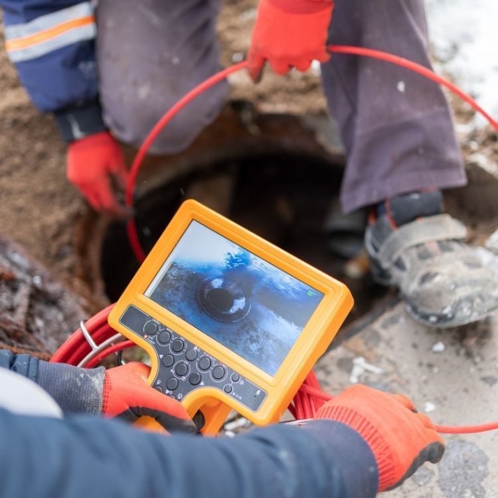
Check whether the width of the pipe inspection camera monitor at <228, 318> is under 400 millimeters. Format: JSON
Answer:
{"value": true}
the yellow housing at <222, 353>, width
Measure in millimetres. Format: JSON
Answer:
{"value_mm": 217}
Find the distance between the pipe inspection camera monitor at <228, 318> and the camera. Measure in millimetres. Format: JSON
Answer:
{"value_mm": 948}
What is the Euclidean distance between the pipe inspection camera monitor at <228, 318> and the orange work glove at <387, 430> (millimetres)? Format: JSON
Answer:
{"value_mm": 217}
